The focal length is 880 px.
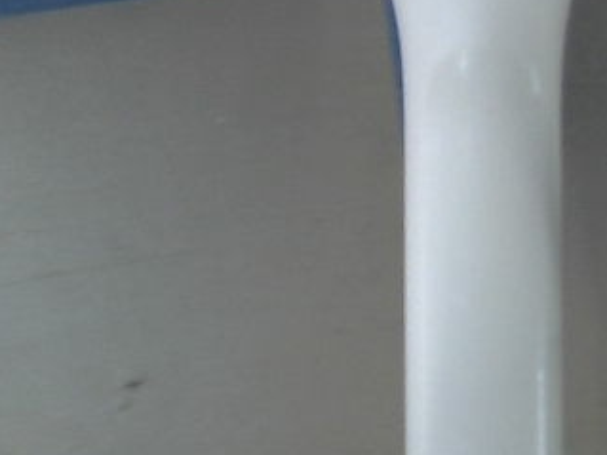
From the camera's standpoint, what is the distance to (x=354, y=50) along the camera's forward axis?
9.11 inches

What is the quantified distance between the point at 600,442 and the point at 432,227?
174mm

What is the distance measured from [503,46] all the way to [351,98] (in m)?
0.105

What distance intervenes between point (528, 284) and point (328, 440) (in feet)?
0.501

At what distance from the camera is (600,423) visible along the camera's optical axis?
0.888 ft

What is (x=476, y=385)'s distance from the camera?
0.425 ft

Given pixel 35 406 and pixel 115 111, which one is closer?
pixel 115 111

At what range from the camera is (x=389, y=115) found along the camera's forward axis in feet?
0.777

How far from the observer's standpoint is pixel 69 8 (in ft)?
0.745

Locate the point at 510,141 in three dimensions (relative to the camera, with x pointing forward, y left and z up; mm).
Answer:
(131, -31, 13)

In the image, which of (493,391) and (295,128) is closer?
(493,391)

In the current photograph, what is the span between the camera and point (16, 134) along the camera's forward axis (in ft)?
0.778

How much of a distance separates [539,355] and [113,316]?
153mm

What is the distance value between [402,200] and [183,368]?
80 mm

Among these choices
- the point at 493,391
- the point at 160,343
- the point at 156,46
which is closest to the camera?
the point at 493,391

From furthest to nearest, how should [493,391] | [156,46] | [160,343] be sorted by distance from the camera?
[160,343], [156,46], [493,391]

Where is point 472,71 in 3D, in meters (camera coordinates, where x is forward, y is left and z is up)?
(0.132, -0.025, 0.023)

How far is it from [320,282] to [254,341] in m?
0.027

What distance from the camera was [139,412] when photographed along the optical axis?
0.265m

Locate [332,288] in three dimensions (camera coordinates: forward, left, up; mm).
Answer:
(253, -8, -17)

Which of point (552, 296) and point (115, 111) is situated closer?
point (552, 296)

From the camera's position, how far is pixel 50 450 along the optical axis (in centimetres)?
26.8

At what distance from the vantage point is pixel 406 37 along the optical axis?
141 millimetres
